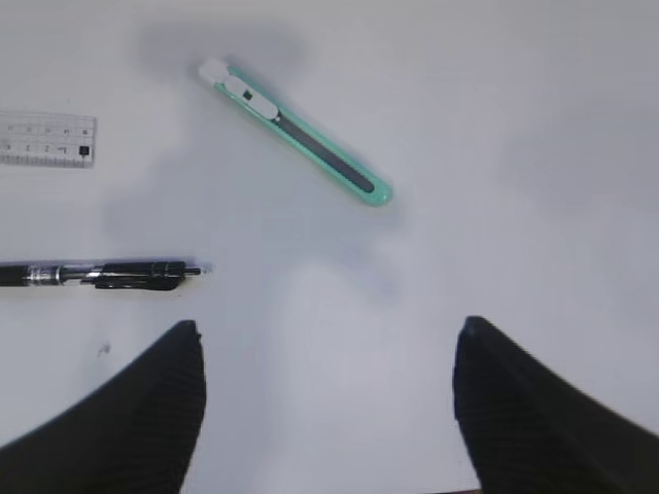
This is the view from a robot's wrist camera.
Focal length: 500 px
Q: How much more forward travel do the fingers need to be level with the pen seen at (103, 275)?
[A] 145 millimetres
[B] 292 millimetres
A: A
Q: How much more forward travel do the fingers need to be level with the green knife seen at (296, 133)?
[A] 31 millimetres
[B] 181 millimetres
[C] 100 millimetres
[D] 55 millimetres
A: B
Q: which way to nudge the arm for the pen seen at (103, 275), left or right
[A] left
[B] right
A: A
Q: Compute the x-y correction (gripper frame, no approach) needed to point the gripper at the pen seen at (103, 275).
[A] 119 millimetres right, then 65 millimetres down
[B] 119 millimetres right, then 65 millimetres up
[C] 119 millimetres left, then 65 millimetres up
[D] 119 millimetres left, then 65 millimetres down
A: D
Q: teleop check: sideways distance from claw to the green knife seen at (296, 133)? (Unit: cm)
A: 1.4 centimetres left.
